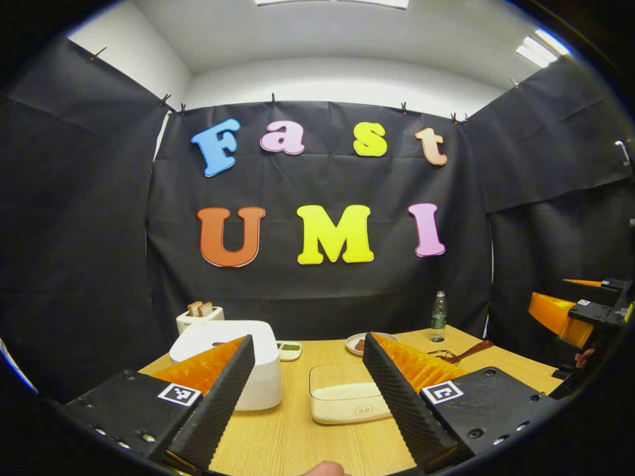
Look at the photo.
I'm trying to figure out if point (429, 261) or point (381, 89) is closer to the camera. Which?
point (429, 261)
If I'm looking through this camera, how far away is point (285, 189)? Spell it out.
one hundred one centimetres
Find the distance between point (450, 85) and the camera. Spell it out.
one hundred twelve centimetres
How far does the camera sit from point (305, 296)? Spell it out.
ninety-three centimetres
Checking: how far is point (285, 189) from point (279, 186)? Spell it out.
three centimetres
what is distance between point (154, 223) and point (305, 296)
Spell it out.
seventy-seven centimetres
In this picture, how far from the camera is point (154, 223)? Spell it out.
eighty-six centimetres
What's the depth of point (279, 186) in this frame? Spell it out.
one hundred one centimetres
